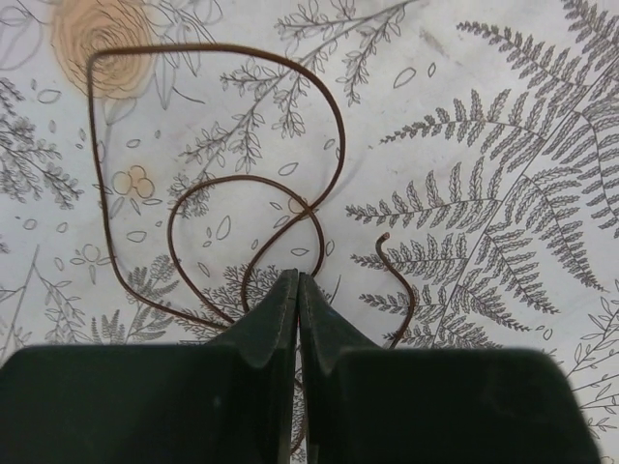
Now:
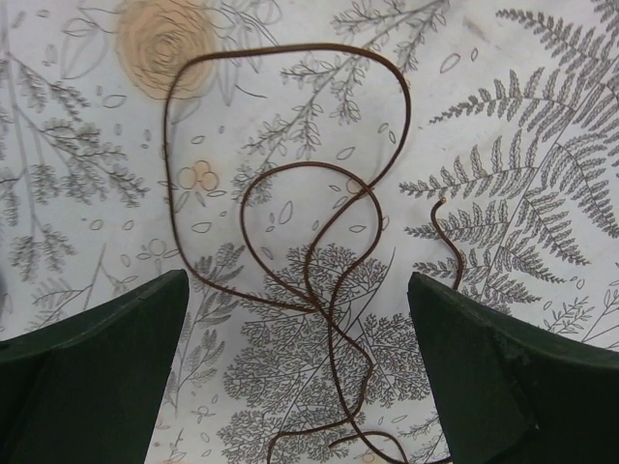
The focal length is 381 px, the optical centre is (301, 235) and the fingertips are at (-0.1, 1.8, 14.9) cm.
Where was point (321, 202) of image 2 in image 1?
[261, 220]
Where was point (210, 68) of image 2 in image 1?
[147, 67]
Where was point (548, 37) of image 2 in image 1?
[516, 55]
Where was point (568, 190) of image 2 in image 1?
[535, 229]
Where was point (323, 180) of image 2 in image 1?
[263, 196]
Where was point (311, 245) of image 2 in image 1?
[249, 265]
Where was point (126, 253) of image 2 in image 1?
[59, 256]
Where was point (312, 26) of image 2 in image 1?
[255, 29]
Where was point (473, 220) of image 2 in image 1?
[427, 253]
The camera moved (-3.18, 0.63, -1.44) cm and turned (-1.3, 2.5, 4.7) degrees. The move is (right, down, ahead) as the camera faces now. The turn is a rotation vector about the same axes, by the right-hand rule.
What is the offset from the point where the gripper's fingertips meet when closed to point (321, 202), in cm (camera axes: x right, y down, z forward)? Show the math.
Same point in image 1: (261, 220)
Lens distortion: small
With the camera's turn undone = (261, 220) rotated by (1.3, -2.5, -4.7) degrees = (243, 215)
Disparity in x = 243 − 321 = -78 px
Pixels from centre = 243 − 301 = -58 px
Depth = (focal length × move right − pixels from centre × move ahead) ÷ disparity = (381 × (-3.18) − (-58) × (-1.44)) ÷ (-78) = (-1211.58 − 83.52) ÷ (-78) = -1295.1 ÷ (-78) = 16.6 cm
Right of the camera = (x − centre x) × depth ÷ focal length = (321 − 301) × 16.6 ÷ 381 = 0.9 cm
Down from the camera = (y − centre y) × depth ÷ focal length = (202 − 235) × 16.6 ÷ 381 = -1.4 cm
Offset = (right, down, depth) − fingertips = (0.9, -1.4, 16.6) − (-0.1, 1.8, 14.9) = (1.0, -3.2, 1.7) cm
Between the fingers? no
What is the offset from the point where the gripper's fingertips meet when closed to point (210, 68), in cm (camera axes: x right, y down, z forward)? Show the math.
Same point in image 1: (147, 67)
Lens distortion: small
With the camera's turn undone = (147, 67) rotated by (1.3, -2.5, -4.7) degrees = (111, 67)
Disparity in x = 111 − 210 = -99 px
Pixels from centre = 111 − 301 = -190 px
Depth = (focal length × move right − pixels from centre × move ahead) ÷ disparity = (381 × (-3.18) − (-190) × (-1.44)) ÷ (-99) = (-1211.58 − 273.6) ÷ (-99) = -1485.18 ÷ (-99) = 15.0 cm
Right of the camera = (x − centre x) × depth ÷ focal length = (210 − 301) × 15.0 ÷ 381 = -3.6 cm
Down from the camera = (y − centre y) × depth ÷ focal length = (68 − 235) × 15.0 ÷ 381 = -6.6 cm
Offset = (right, down, depth) − fingertips = (-3.6, -6.6, 15.0) − (-0.1, 1.8, 14.9) = (-3.5, -8.4, 0.1) cm
Between the fingers? no
